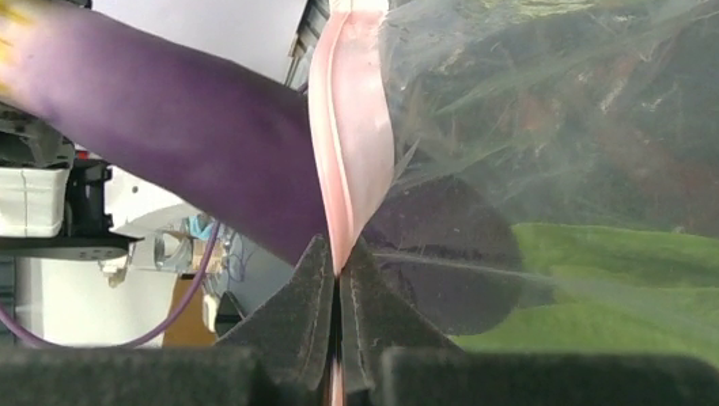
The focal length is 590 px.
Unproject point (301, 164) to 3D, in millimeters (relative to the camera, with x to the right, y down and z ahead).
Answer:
(-15, -10, 154)

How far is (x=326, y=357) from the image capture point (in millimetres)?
80

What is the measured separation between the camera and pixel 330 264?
12.1cm

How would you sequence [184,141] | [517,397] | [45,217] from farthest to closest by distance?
[45,217], [184,141], [517,397]

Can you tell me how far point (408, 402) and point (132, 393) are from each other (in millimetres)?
15

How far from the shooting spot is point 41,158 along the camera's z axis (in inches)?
7.98

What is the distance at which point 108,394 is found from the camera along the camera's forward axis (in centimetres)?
3.3

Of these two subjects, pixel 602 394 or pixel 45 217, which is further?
pixel 45 217

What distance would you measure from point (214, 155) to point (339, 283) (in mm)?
61

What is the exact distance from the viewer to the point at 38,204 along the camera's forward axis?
489 millimetres

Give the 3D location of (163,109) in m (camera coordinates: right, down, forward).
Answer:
(-0.051, -0.025, 0.151)

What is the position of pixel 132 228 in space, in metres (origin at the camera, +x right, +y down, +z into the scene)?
(-0.228, 0.026, 0.587)

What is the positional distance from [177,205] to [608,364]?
56.6cm

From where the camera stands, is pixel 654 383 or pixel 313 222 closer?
pixel 654 383

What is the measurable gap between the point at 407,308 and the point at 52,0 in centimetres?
13.0

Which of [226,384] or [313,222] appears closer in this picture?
[226,384]

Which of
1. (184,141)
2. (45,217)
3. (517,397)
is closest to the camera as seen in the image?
(517,397)

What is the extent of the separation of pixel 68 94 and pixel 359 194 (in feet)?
0.276

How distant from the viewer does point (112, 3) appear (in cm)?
66.8

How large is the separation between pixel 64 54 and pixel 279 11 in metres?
0.650

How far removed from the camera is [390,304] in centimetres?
9.9

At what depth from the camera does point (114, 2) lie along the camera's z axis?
0.669m

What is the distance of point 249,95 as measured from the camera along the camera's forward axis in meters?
0.156
